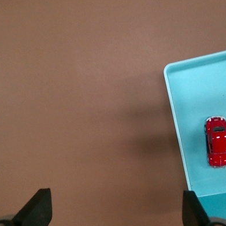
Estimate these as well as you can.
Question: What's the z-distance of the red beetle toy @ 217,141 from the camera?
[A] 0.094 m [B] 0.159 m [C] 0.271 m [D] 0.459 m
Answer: D

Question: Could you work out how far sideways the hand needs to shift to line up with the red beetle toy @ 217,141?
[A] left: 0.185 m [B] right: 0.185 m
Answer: B

